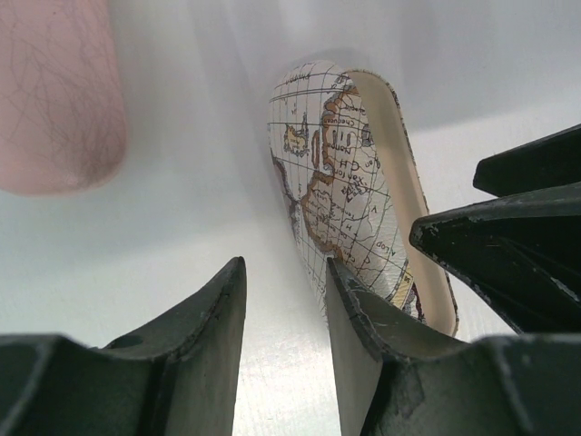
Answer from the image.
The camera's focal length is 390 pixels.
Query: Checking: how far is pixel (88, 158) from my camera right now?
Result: Pixel (88, 158) sits about 15.7 cm away.
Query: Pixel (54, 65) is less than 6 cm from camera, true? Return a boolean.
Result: False
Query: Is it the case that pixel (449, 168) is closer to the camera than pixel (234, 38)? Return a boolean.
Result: False
